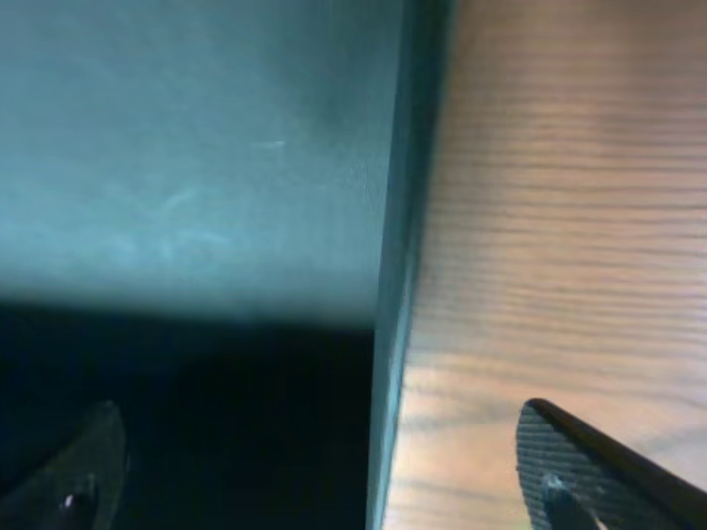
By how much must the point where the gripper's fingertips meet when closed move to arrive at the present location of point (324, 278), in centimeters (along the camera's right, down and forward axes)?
(-0.2, -2.9, 7.5)

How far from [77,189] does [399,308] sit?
0.120 metres

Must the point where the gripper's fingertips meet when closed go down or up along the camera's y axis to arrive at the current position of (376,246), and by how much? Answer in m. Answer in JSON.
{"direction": "up", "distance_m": 0.041}

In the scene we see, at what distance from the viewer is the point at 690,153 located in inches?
5.59

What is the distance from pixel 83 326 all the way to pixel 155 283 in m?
0.044

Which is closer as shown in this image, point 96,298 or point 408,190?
point 408,190

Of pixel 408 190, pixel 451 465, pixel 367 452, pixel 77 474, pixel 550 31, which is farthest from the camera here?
pixel 451 465

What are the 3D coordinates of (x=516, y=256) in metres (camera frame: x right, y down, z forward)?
(0.053, -0.003, 0.163)

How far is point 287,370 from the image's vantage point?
0.195 meters

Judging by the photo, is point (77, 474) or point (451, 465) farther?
point (451, 465)

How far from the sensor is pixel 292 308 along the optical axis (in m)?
0.178

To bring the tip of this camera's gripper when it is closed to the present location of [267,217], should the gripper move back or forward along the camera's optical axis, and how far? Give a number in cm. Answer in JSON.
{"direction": "forward", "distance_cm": 6.4}

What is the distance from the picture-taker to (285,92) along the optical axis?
0.136 m

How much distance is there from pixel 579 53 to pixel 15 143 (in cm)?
17.2

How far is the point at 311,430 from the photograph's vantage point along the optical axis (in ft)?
0.584

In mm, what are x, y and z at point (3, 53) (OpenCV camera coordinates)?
(-104, -63, 133)

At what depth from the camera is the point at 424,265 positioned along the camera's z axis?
0.546 feet

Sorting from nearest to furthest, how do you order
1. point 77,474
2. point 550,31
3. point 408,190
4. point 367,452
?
point 77,474 < point 550,31 < point 408,190 < point 367,452

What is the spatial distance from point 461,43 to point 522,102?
24 millimetres

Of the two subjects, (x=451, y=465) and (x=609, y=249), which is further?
(x=451, y=465)

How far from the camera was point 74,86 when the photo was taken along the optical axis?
13.7 cm

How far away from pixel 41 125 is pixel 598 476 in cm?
17.1

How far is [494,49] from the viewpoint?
0.423ft

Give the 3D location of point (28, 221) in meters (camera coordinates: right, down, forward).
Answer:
(-0.118, -0.016, 0.163)

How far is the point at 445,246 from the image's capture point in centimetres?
16.2

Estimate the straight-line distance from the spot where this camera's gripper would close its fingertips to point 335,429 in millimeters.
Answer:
89

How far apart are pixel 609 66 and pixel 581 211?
0.138 ft
